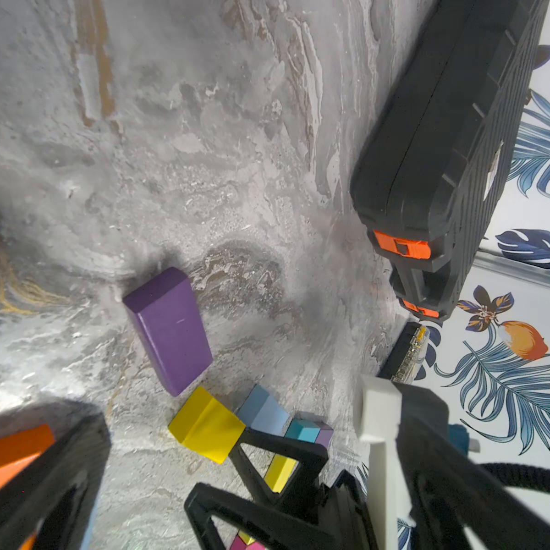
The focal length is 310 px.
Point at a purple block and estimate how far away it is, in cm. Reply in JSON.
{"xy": [162, 306], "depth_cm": 14.1}
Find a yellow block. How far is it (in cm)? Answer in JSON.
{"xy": [205, 426], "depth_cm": 19.4}
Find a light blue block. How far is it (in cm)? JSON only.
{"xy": [260, 413], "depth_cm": 25.2}
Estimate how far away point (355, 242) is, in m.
0.320
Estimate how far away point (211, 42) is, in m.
0.137
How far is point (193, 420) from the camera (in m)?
0.188
